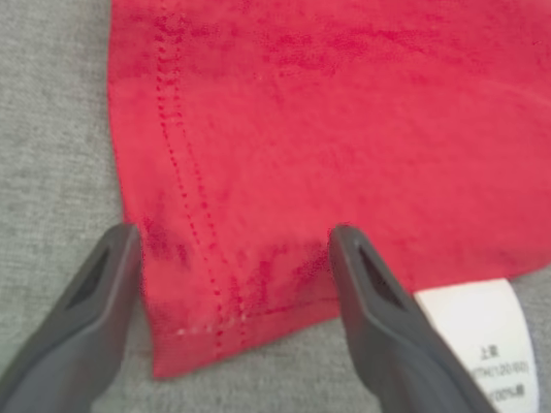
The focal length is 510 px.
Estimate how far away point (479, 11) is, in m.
0.166
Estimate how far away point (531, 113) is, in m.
0.154
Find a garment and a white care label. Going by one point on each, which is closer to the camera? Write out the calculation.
Garment: at (420, 63), depth ≈ 15.8 cm
White care label: at (475, 314), depth ≈ 11.3 cm
Comparison: 11.3 < 15.8
Closer to the camera: white care label
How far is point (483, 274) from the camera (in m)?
0.122
